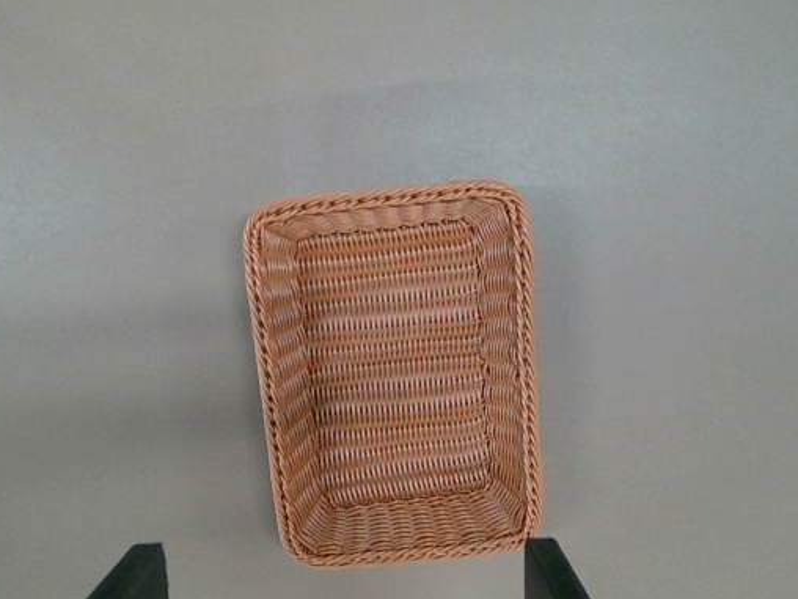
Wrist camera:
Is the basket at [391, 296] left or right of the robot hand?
Right
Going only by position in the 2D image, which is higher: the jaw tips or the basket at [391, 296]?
The basket at [391, 296]
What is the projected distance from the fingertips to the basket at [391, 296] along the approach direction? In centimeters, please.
42.8 cm
